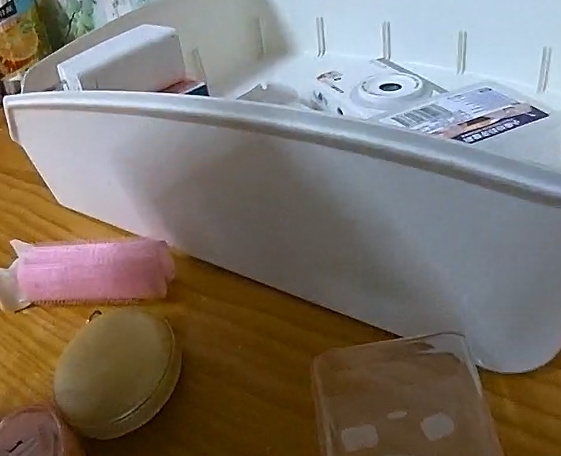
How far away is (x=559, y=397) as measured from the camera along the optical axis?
132 mm

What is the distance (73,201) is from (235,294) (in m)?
0.132

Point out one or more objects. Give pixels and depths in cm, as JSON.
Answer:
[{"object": "barcode label", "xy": [475, 122], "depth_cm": 20.3}]

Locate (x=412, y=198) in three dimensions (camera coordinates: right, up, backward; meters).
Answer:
(0.031, 0.007, -0.113)

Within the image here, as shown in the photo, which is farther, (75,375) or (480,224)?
(75,375)

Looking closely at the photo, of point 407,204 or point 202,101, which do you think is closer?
point 407,204

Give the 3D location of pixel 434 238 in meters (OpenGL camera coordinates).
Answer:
(0.038, -0.002, -0.117)

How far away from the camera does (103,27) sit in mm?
294

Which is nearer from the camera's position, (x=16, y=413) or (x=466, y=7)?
(x=16, y=413)

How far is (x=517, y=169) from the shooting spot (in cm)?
8.9

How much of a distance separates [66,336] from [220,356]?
0.269ft

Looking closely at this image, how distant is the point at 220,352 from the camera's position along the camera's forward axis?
0.584 feet

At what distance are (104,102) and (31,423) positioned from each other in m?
0.116

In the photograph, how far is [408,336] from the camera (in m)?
0.156

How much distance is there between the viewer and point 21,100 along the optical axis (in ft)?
0.716

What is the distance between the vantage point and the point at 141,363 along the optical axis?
164mm

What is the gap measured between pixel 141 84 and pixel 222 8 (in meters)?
0.170

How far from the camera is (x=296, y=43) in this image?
39.5 cm
